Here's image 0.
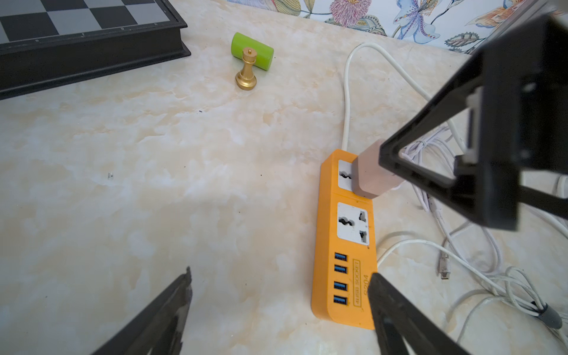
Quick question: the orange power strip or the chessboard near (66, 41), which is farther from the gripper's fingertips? the chessboard
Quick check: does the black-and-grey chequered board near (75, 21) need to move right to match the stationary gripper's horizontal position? yes
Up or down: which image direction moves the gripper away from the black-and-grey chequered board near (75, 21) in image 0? down
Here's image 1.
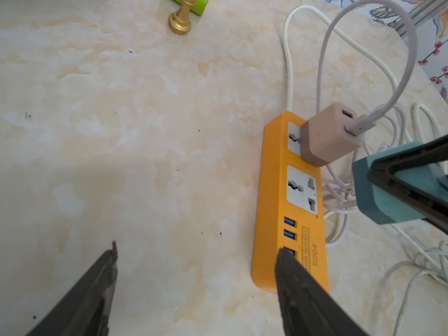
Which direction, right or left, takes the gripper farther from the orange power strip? left
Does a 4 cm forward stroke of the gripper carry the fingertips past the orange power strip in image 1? no
